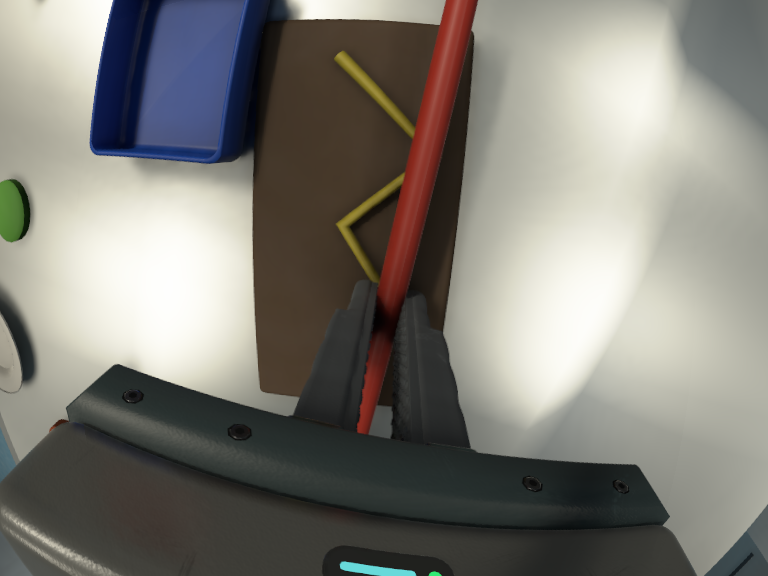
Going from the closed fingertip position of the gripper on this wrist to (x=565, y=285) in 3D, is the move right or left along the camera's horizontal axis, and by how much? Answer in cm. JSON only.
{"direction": "right", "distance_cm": 10.5}

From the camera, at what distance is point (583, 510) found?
0.208 feet

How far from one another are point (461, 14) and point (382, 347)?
0.520 feet

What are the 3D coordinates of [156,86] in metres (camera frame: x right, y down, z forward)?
(-0.132, -0.117, 0.182)

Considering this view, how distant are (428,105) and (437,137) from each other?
0.047 feet

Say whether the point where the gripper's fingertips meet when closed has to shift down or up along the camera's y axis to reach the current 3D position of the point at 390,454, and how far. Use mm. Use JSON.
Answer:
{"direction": "down", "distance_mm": 22}

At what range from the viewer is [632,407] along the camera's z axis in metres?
0.244

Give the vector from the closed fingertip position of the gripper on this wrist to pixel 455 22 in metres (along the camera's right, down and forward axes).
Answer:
(0.028, -0.121, -0.070)

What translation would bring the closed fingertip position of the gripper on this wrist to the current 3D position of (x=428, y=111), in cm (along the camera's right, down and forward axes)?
(1.7, -8.3, -5.4)

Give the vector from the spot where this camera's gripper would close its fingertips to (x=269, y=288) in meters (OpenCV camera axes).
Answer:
(-0.065, -0.009, 0.006)

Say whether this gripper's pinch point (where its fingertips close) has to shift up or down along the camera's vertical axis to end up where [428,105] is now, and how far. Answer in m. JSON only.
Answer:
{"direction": "up", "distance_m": 0.086}

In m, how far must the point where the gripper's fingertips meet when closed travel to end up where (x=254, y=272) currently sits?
0.076

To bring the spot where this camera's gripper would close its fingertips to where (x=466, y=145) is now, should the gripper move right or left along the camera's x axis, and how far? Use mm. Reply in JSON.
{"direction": "right", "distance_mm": 41}

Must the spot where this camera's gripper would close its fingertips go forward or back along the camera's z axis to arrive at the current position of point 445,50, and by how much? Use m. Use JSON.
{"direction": "back", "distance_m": 0.065}

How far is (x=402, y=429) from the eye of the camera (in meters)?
0.106

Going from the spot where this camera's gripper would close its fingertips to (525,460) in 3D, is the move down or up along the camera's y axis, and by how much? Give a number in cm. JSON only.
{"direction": "down", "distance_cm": 2.8}

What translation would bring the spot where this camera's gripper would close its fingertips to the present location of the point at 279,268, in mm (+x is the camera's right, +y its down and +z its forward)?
(-58, -20, 2)

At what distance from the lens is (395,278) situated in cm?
18.1

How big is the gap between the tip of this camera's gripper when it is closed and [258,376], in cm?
10.2
